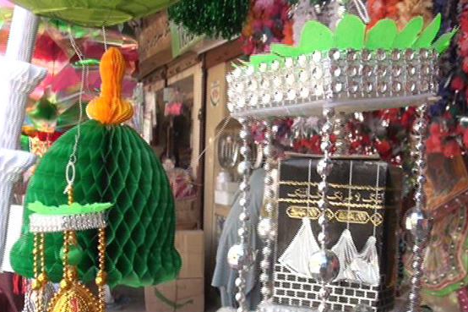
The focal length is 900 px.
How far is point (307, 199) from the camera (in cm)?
89.8
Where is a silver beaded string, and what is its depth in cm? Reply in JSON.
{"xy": [266, 263], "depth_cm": 95.6}
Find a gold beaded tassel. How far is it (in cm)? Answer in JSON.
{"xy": [40, 292], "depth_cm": 86.9}
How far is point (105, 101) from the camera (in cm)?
88.2
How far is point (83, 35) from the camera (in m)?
1.05
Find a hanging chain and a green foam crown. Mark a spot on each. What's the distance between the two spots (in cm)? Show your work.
Hanging chain: pixel (418, 267), depth ≈ 92.5 cm
Green foam crown: pixel (361, 38), depth ≈ 79.5 cm
Difference across the image ≈ 22.3 cm
Depth difference = 92.5 - 79.5 = 13.0 cm
Total distance = √(difference across the image² + depth difference²) = √(22.3² + 13.0²) = 25.8 cm
